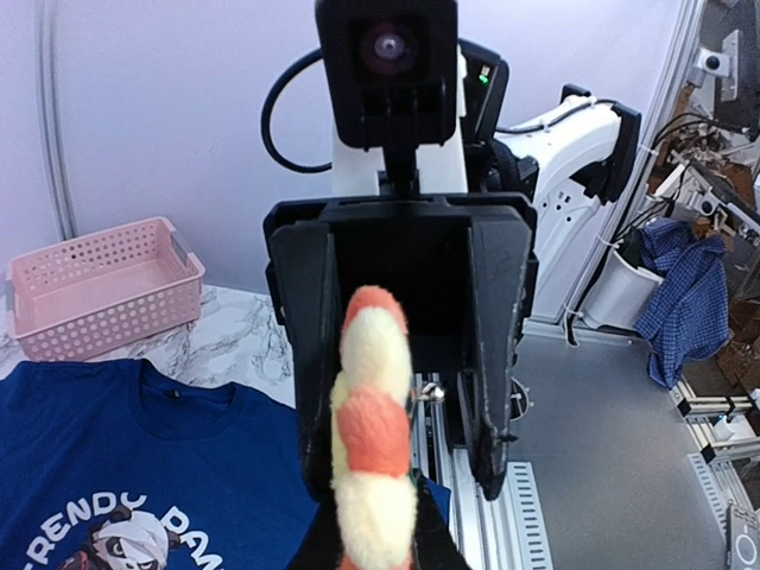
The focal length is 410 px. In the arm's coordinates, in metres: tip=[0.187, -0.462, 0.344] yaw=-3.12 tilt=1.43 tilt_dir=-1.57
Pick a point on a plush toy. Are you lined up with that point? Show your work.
Plush toy: at (375, 492)
Spot straight below the gripper: below the picture
Offset right in the picture ≈ -0.008 m
Offset up in the picture ≈ -0.023 m, ignoring height (the point only appears above the landing spot because of the viewpoint)
Picture right, in the arm's axes = (cos(yaw), sin(yaw)) = (cos(-3.12), sin(-3.12)) = (-1.000, -0.022)
Picture up, in the arm's axes = (-sin(yaw), cos(yaw)) = (0.022, -1.000)
Move = offset right × picture right + offset up × picture up = -0.008 × (-1.000, -0.022) + (-0.023) × (0.022, -1.000) = (0.007, 0.023) m
New position = tip + move = (0.187, -0.462) + (0.007, 0.023) = (0.194, -0.439) m
Length of the move = √(0.007² + 0.023²) = 0.024 m
Lined up (within 0.02 m)? 0.024 ≥ 0.02, so no
